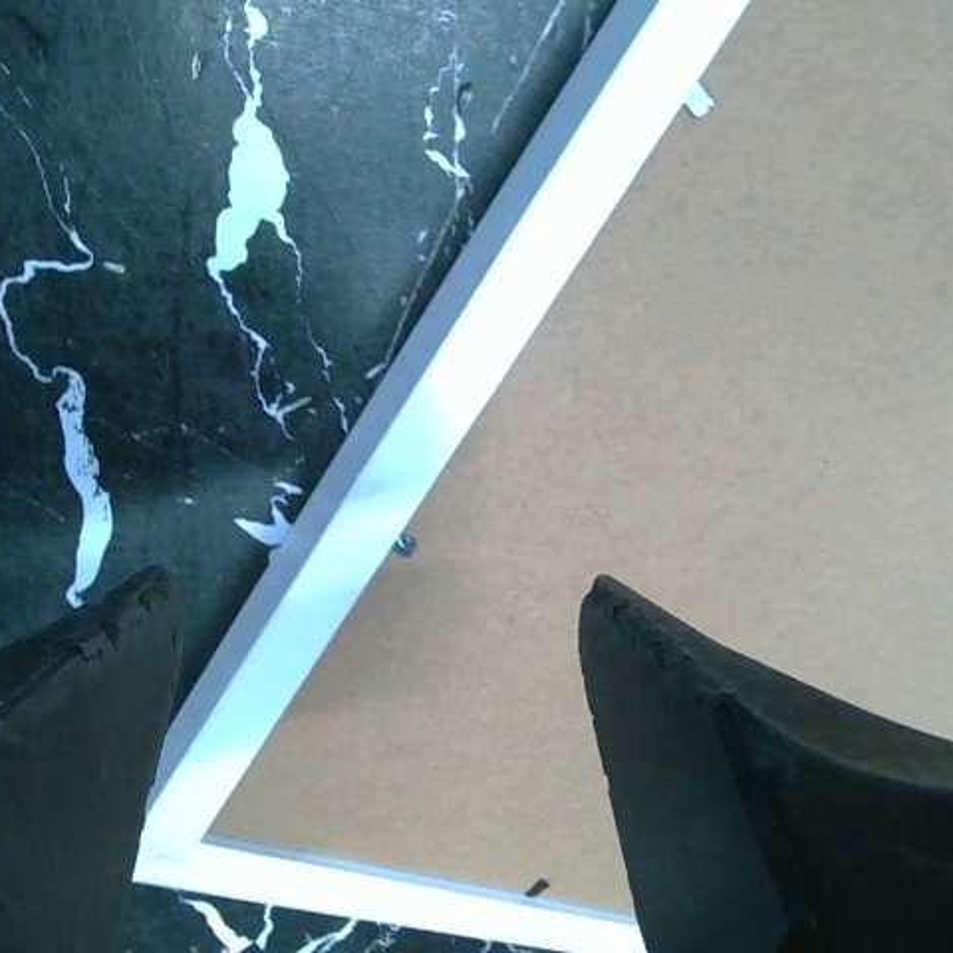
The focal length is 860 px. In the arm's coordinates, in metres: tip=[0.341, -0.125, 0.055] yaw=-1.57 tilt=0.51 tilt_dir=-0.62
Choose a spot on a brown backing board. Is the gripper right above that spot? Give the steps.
Brown backing board: at (866, 411)
Where the gripper would land: (332, 505)
Offset right in the image ≈ 0.136 m
Offset up in the image ≈ 0.004 m
Image right, in the arm's axes = (cos(yaw), sin(yaw)) = (cos(-1.57), sin(-1.57)) = (0.001, -1.000)
Image up, in the arm's axes = (-sin(yaw), cos(yaw)) = (1.000, 0.001)
Move = offset right × image right + offset up × image up = 0.136 × (0.001, -1.000) + 0.004 × (1.000, 0.001) = (0.004, -0.136) m
New position = tip + move = (0.341, -0.125) + (0.004, -0.136) = (0.345, -0.261) m
Length of the move = √(0.004² + (-0.136)²) = 0.136 m
Lined up (within 0.02 m)? 0.136 ≥ 0.02, so no
